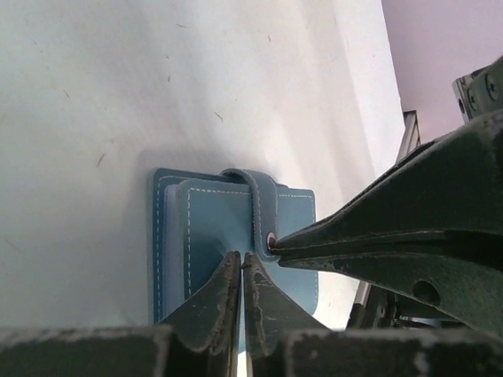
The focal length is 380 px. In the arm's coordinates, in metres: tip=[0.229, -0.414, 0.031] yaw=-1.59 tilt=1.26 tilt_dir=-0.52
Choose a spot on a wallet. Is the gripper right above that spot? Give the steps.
Wallet: at (223, 212)
Where the gripper would land: (241, 259)
Gap right in the image ≈ -0.006 m
Gap up in the image ≈ 0.018 m
Image right, in the arm's axes = (cos(yaw), sin(yaw)) = (cos(-1.59), sin(-1.59)) = (-0.019, -1.000)
Image up, in the arm's axes = (-sin(yaw), cos(yaw)) = (1.000, -0.019)
Move = gap right × image right + gap up × image up = -0.006 × (-0.019, -1.000) + 0.018 × (1.000, -0.019) = (0.018, 0.006) m
Goal = tip + move = (0.229, -0.414) + (0.018, 0.006) = (0.247, -0.408) m
Distance to move = √(0.018² + 0.006²) = 0.019 m
Lined up (within 0.02 m)? 0.019 < 0.02, so yes
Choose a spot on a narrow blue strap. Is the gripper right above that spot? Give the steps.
Narrow blue strap: at (263, 184)
Where the gripper would land: (241, 259)
Gap right in the image ≈ 0.019 m
Gap up in the image ≈ 0.032 m
Image right, in the arm's axes = (cos(yaw), sin(yaw)) = (cos(-1.59), sin(-1.59)) = (-0.019, -1.000)
Image up, in the arm's axes = (-sin(yaw), cos(yaw)) = (1.000, -0.019)
Move = gap right × image right + gap up × image up = 0.019 × (-0.019, -1.000) + 0.032 × (1.000, -0.019) = (0.032, -0.020) m
Goal = tip + move = (0.229, -0.414) + (0.032, -0.020) = (0.261, -0.434) m
Distance to move = √(0.032² + (-0.020)²) = 0.038 m
Lined up (within 0.02 m)? 0.038 ≥ 0.02, so no
